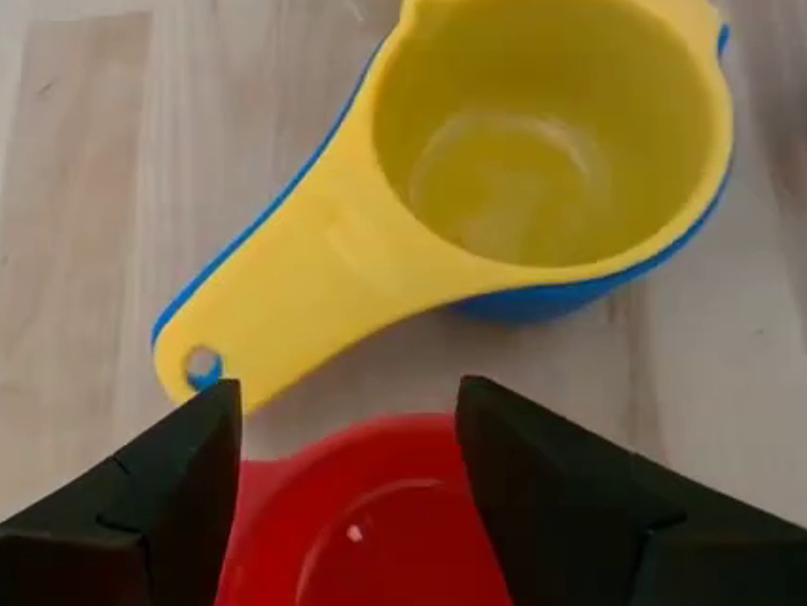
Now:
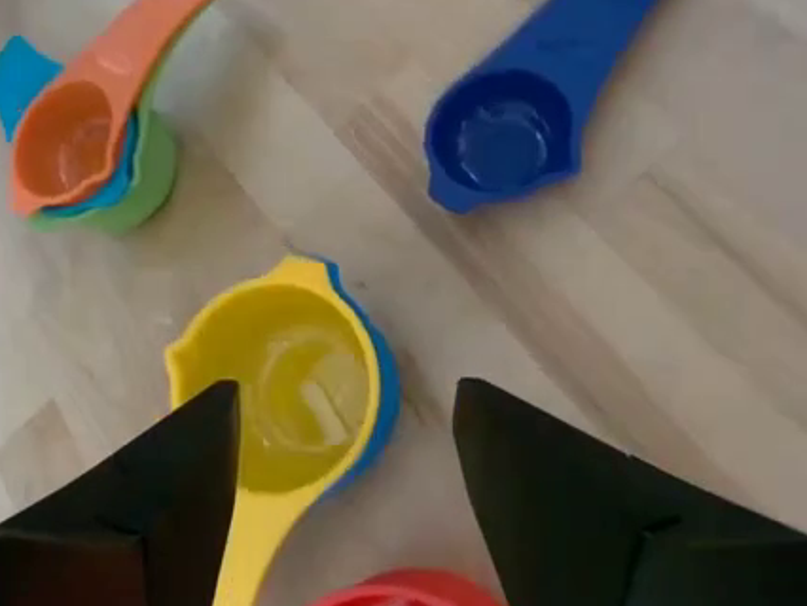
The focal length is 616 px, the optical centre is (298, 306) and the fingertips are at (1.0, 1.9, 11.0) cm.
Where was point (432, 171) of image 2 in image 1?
out of view
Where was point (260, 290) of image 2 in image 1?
[610, 1]
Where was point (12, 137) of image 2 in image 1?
out of view
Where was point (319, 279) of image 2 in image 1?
[703, 40]
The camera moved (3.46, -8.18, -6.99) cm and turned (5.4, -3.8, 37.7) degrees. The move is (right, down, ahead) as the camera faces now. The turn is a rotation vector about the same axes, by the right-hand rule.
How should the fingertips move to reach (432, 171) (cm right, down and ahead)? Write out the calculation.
Match in image 1: out of view, so can't triangulate
Estimated depth ≈ 22.1 cm
Right of the camera = (x − centre x) × depth ÷ focal length = (432 − 298) × 22.1 ÷ 616 = 4.8 cm
Down from the camera = (y − centre y) × depth ÷ focal length = (171 − 306) × 22.1 ÷ 616 = -4.8 cm
Offset = (right, down, depth) − fingertips = (4.8, -4.8, 22.1) − (1.0, 1.9, 11.0) = (3.8, -6.7, 11.1) cm
Between the fingers? no
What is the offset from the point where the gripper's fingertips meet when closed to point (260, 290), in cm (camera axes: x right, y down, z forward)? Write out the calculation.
Match in image 1: (610, 1)
Lens distortion: small
With the camera's turn undone = (610, 1) rotated by (-5.4, 3.8, -37.7) degrees = (412, -73)
Shift in y = -73 − 290 = -363 px
Pixels from centre = -73 − 306 = -379 px
Depth = (focal length × move down − pixels from centre × move ahead) ÷ shift = (616 × (-8.18) − (-379) × (-6.99)) ÷ (-363) = (-5038.88 − 2649.21) ÷ (-363) = -7688.09 ÷ (-363) = 21.2 cm
Right of the camera = (x − centre x) × depth ÷ focal length = (260 − 298) × 21.2 ÷ 616 = -1.3 cm
Down from the camera = (y − centre y) × depth ÷ focal length = (290 − 306) × 21.2 ÷ 616 = -0.6 cm
Offset = (right, down, depth) − fingertips = (-1.3, -0.6, 21.2) − (1.0, 1.9, 11.0) = (-2.3, -2.5, 10.2) cm
Between the fingers? no
